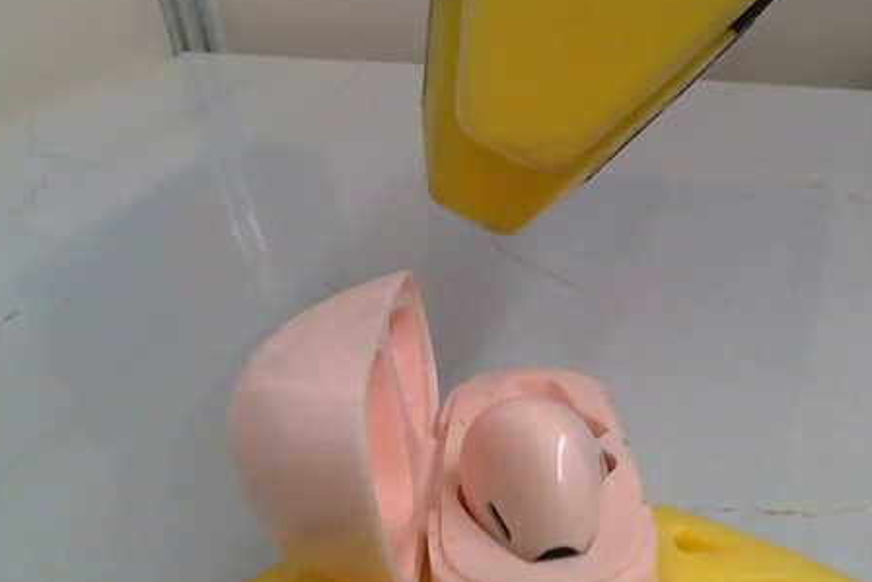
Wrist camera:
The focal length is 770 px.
After releasing the lid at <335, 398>, which way in the camera image should the wrist move to get to the tiny pale pink stemmed earbud at <530, 456>, left or right?
=> right
Turn the picture a quarter turn clockwise: would the lid be above or below the tiny pale pink stemmed earbud at <530, 456>?
=> above
